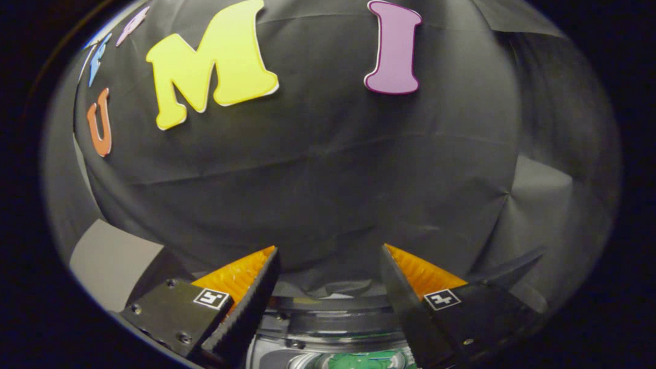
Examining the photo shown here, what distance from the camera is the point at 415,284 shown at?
0.09 m

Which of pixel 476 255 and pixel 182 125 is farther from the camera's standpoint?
pixel 476 255

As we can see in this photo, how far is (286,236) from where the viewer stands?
60.3 cm

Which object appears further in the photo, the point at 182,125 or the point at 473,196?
the point at 473,196

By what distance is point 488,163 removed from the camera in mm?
388

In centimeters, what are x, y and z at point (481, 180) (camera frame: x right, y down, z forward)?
(42.4, -0.6, 41.8)

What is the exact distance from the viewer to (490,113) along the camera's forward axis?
316 mm

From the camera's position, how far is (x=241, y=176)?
0.47m

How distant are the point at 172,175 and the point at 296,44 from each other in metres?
0.54

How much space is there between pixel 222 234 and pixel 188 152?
1.134ft

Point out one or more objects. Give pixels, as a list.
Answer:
- washing machine [329, 330]

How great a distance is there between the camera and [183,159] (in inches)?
16.93

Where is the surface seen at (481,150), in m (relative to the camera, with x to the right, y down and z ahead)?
(0.390, -0.091, 0.379)

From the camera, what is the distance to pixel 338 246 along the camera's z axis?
63.3cm

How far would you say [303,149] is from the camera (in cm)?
43.3

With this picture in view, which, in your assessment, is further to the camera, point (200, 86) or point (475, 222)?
point (475, 222)

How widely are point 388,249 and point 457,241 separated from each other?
565 mm

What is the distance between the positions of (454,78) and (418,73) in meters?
0.09
